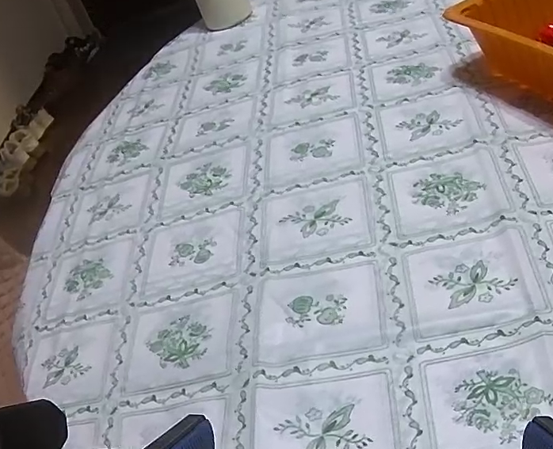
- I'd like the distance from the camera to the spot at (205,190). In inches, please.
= 20.7
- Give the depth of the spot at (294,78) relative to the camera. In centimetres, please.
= 61.9
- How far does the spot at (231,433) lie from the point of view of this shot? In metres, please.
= 0.338
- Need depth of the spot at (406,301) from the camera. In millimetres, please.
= 365
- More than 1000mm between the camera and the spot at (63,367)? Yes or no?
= no
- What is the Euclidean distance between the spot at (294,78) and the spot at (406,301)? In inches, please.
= 13.0
